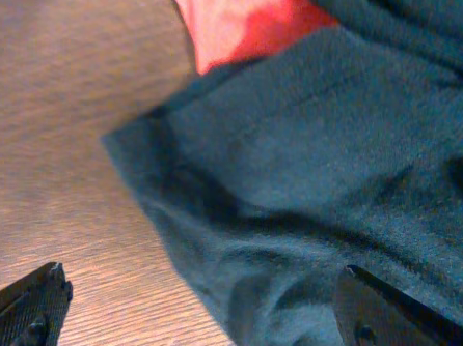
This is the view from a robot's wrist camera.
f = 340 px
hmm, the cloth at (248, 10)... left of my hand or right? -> right
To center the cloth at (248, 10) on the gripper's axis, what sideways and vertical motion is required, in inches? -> 0.8 to the right, 2.7 up
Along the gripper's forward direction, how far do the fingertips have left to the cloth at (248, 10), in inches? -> 3.5
